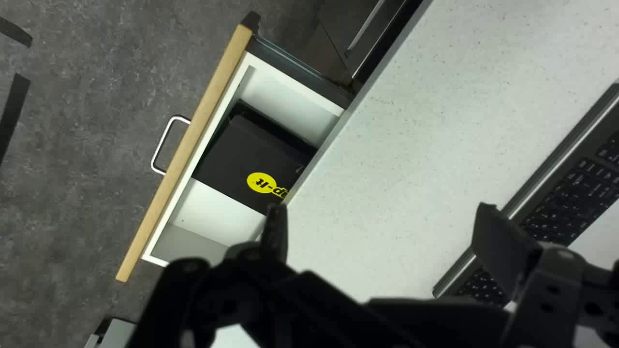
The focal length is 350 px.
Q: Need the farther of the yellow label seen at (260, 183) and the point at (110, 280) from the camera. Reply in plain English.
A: The point at (110, 280), it's more distant.
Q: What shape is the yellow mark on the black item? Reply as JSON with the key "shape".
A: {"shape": "oval"}
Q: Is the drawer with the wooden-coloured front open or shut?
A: Open
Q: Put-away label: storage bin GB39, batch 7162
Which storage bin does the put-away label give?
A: GB39
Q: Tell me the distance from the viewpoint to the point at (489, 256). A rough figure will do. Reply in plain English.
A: Depth: 147 millimeters.
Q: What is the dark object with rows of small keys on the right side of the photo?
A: A keyboard
